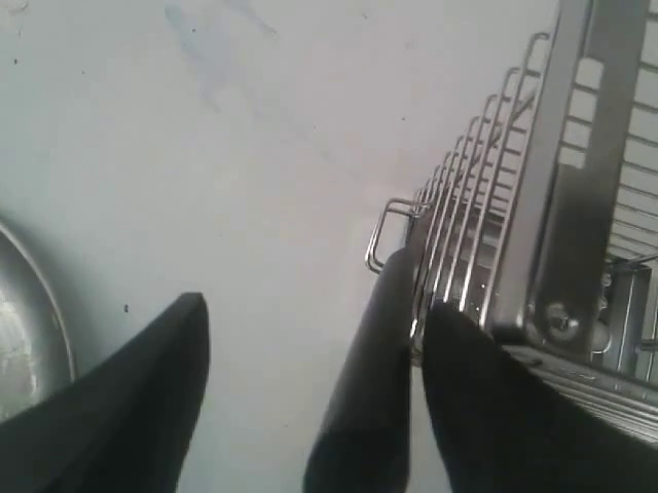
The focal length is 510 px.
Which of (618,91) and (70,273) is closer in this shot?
(618,91)

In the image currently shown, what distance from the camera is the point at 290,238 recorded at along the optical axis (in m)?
0.307

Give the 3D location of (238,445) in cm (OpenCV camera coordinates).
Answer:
(-4.7, 11.8, 27.1)

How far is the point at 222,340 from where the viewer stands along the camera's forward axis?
28.6 cm

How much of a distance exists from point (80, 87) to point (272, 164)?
132 mm

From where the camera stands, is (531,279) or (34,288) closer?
(531,279)

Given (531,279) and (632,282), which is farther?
(632,282)

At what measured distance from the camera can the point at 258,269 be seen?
300mm

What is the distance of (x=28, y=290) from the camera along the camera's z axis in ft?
0.907

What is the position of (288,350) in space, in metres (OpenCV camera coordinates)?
(-0.022, 0.072, 0.288)

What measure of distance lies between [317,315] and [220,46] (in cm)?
19.0

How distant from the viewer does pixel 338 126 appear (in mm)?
331

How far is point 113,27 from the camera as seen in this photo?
33.9 centimetres

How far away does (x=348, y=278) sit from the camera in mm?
302

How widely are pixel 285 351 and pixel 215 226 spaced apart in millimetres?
85

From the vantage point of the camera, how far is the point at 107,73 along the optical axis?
1.079 ft

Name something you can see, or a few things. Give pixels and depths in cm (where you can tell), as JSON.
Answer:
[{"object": "knife", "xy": [375, 381]}, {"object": "holder", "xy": [576, 185], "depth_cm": 9.3}]

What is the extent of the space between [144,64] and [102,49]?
29 millimetres
